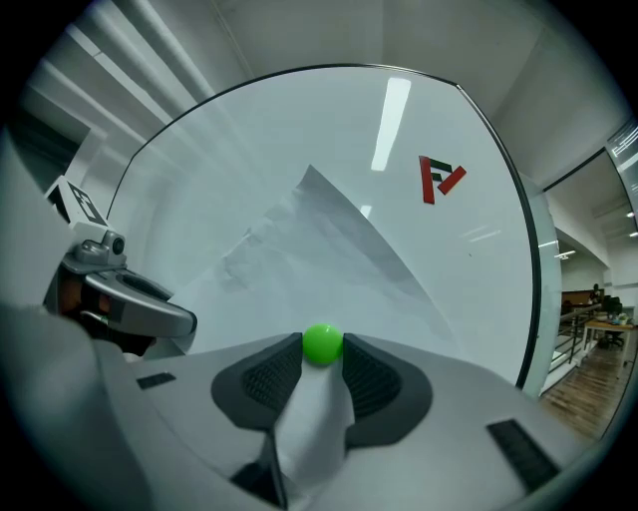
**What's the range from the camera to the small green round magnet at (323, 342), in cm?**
Around 10.8 cm.

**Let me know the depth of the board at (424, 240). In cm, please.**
I'd say 10.7 cm.

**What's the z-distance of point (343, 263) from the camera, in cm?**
11.3 cm, roughly.

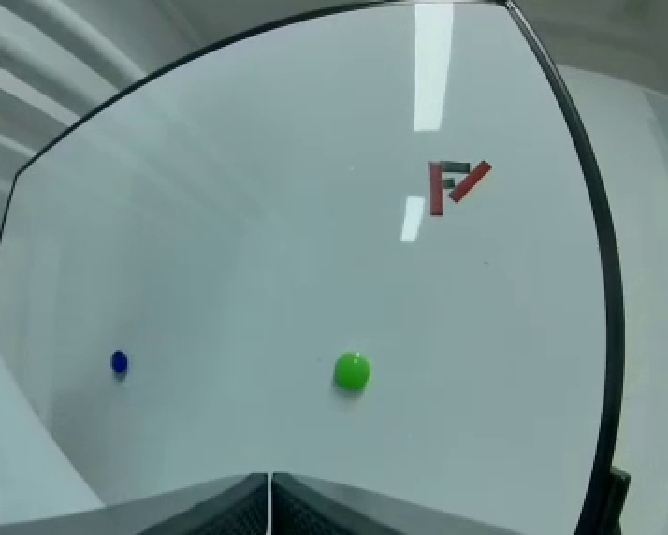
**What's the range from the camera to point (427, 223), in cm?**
Around 25.7 cm.

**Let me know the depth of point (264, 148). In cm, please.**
I'd say 31.5 cm.

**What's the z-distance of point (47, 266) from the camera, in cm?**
36.7 cm, roughly.

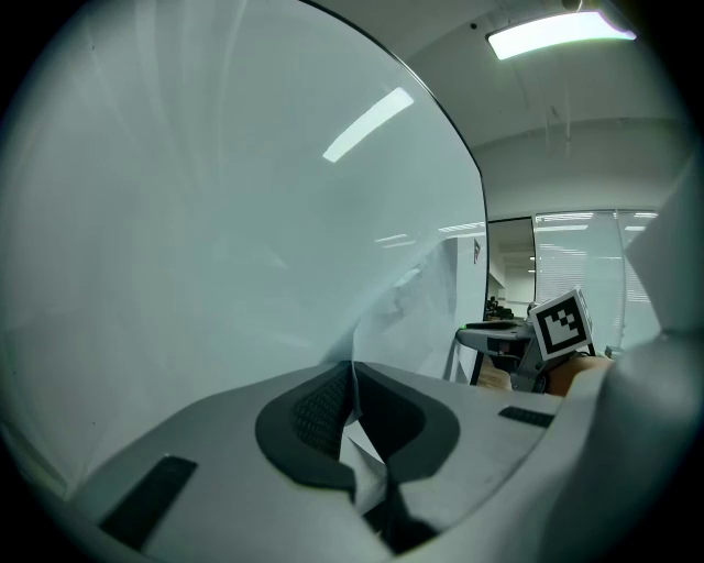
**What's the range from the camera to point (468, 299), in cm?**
Around 28.2 cm.

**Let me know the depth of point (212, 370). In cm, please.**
I'd say 6.5 cm.

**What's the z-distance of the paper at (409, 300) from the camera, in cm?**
15.7 cm, roughly.

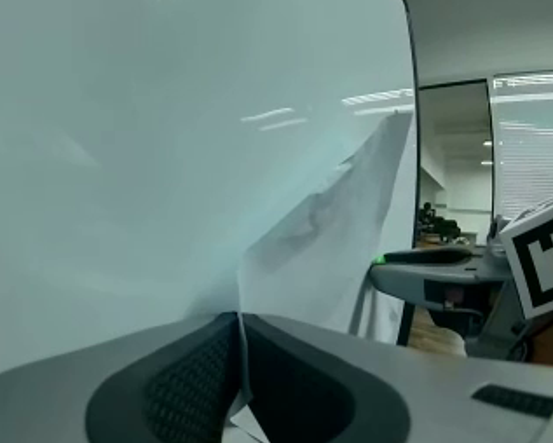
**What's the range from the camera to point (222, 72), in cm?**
Around 10.0 cm.

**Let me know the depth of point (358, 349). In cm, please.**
I'd say 8.2 cm.

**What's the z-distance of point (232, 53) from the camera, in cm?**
10.3 cm, roughly.

